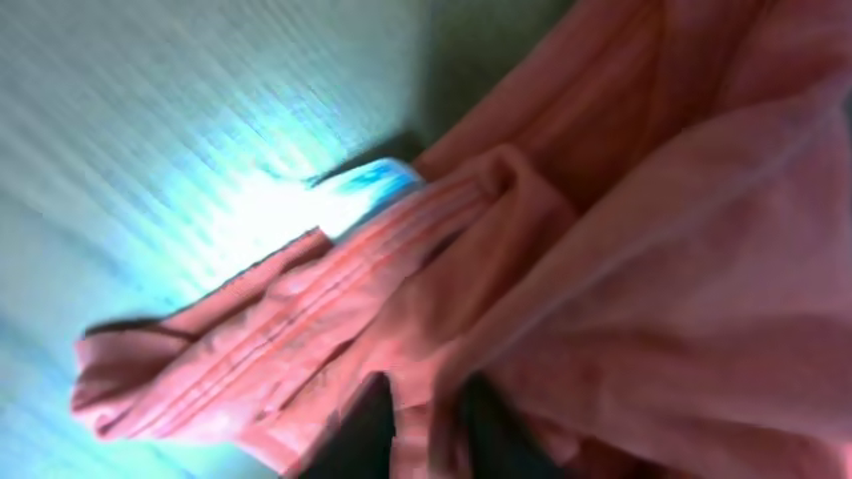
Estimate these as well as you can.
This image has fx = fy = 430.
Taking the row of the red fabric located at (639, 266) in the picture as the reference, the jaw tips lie below it.
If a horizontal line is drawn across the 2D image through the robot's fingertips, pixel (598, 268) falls above it.
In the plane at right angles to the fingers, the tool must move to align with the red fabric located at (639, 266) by 5.3 cm to the right and 1.9 cm up.
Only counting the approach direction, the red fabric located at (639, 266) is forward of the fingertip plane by 2.3 cm.
